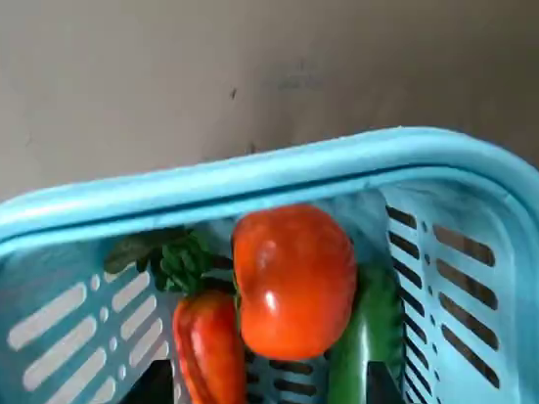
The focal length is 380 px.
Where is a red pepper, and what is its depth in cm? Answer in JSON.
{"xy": [210, 356], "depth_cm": 23.1}
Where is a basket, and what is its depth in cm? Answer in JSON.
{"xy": [271, 173], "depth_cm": 9.8}
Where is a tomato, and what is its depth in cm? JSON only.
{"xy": [293, 284], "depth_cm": 18.9}
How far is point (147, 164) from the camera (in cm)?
24.1
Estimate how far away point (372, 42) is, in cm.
23.0
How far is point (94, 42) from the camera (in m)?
0.223
